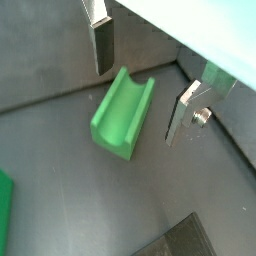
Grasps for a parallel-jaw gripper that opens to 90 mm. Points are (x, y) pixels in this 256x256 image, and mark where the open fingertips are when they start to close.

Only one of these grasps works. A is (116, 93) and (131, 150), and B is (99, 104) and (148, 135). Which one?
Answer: B

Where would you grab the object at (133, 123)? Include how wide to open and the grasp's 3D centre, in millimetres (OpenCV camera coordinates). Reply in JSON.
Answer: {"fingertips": [[89, 124], [146, 144]], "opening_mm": 88, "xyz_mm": [-11, 6, 231]}

